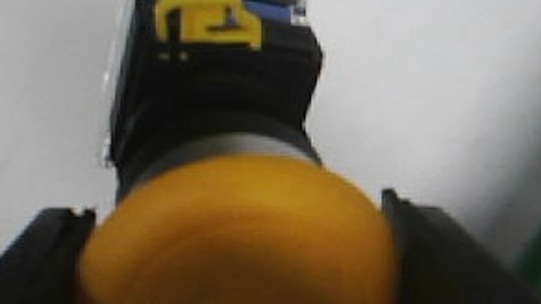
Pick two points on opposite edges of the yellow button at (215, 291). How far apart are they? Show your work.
Real size ≈ 3.6 cm
Endpoints: (78, 291), (395, 291)
Size in the image = 395 − 78 = 317 px
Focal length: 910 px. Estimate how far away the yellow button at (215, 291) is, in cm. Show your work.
Distance from the camera = focal length × real size ÷ size in the image = 910 × 3.6 ÷ 317 = 10.3 cm
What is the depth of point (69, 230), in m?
0.104
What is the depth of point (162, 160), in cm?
11.4
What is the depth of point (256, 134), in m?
0.118
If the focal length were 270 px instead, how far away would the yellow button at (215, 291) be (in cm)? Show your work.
Distance from the camera = focal length × real size ÷ size in the image = 270 × 3.6 ÷ 317 = 3.1 cm
